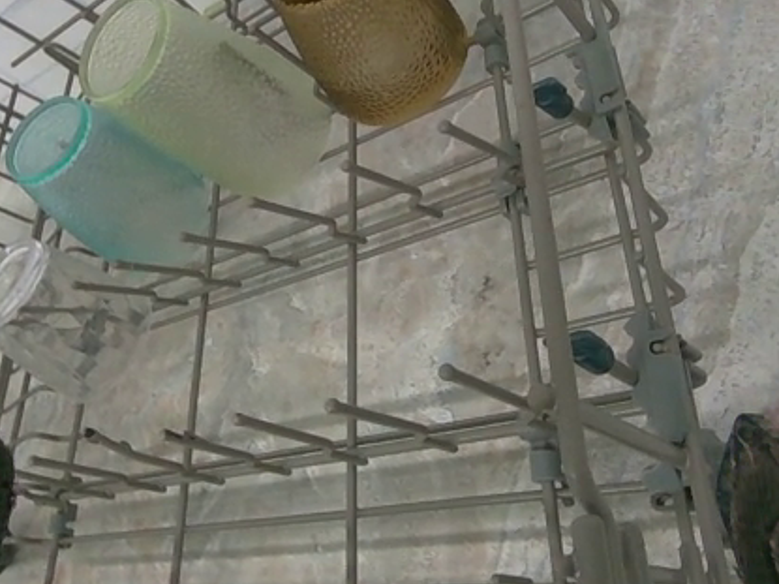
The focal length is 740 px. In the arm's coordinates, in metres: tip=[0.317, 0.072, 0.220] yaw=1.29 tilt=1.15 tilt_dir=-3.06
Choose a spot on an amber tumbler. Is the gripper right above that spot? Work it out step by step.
Amber tumbler: at (374, 29)
Going straight down, the gripper lands at: (552, 511)
Offset right in the image ≈ -0.071 m
Offset up in the image ≈ 0.197 m
Image right, in the arm's axes = (cos(yaw), sin(yaw)) = (cos(1.29), sin(1.29)) = (0.277, 0.961)
Image up, in the arm's axes = (-sin(yaw), cos(yaw)) = (-0.961, 0.277)
Move = offset right × image right + offset up × image up = -0.071 × (0.277, 0.961) + 0.197 × (-0.961, 0.277) = (-0.209, -0.014) m
Goal = tip + move = (0.317, 0.072) + (-0.209, -0.014) = (0.108, 0.058) m
Length of the move = √((-0.209)² + (-0.014)²) = 0.209 m
Lined up (within 0.02 m)? 0.209 ≥ 0.02, so no
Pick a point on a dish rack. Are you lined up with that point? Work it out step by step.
Dish rack: at (571, 430)
Going straight down, the gripper lands at: (552, 511)
Offset right in the image ≈ 0.008 m
Offset up in the image ≈ 0.014 m
Image right, in the arm's axes = (cos(yaw), sin(yaw)) = (cos(1.29), sin(1.29)) = (0.277, 0.961)
Image up, in the arm's axes = (-sin(yaw), cos(yaw)) = (-0.961, 0.277)
Move = offset right × image right + offset up × image up = 0.008 × (0.277, 0.961) + 0.014 × (-0.961, 0.277) = (-0.011, 0.012) m
Goal = tip + move = (0.317, 0.072) + (-0.011, 0.012) = (0.306, 0.084) m
Length of the move = √((-0.011)² + 0.012²) = 0.016 m
Lined up (within 0.02 m)? 0.016 < 0.02, so yes
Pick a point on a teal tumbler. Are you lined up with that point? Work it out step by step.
Teal tumbler: at (124, 198)
Going straight down, the gripper lands at: (552, 511)
Offset right in the image ≈ -0.247 m
Offset up in the image ≈ 0.187 m
Image right, in the arm's axes = (cos(yaw), sin(yaw)) = (cos(1.29), sin(1.29)) = (0.277, 0.961)
Image up, in the arm's axes = (-sin(yaw), cos(yaw)) = (-0.961, 0.277)
Move = offset right × image right + offset up × image up = -0.247 × (0.277, 0.961) + 0.187 × (-0.961, 0.277) = (-0.248, -0.186) m
Goal = tip + move = (0.317, 0.072) + (-0.248, -0.186) = (0.069, -0.114) m
Length of the move = √((-0.248)² + (-0.186)²) = 0.310 m
Lined up (within 0.02 m)? 0.310 ≥ 0.02, so no
